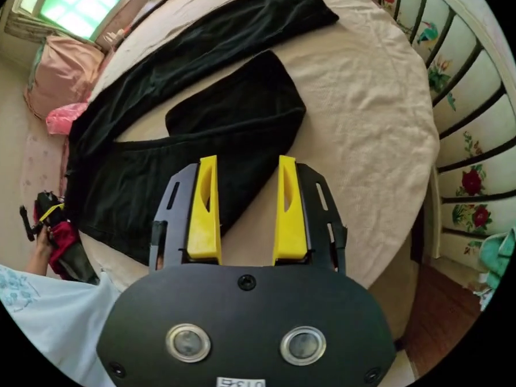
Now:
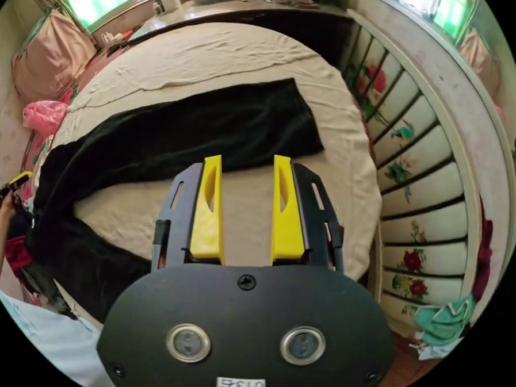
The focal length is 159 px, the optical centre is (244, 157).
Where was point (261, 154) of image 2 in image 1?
[271, 33]
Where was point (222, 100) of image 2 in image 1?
[223, 14]
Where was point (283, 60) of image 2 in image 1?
out of view
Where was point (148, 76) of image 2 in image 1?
[153, 36]
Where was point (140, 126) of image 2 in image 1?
[151, 66]
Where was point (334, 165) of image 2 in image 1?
[357, 32]
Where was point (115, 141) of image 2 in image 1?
[130, 89]
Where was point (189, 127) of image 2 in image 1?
[195, 44]
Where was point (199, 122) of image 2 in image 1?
[204, 36]
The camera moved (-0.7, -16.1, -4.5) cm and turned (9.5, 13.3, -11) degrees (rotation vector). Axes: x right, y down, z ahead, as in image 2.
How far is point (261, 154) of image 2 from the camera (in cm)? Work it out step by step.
In image 1: (271, 33)
Lens distortion: too large to triangulate
Depth by eye ≈ 31.2 cm
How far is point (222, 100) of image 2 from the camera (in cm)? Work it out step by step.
In image 1: (223, 14)
Lens distortion: too large to triangulate
Depth by eye ≈ 37.3 cm
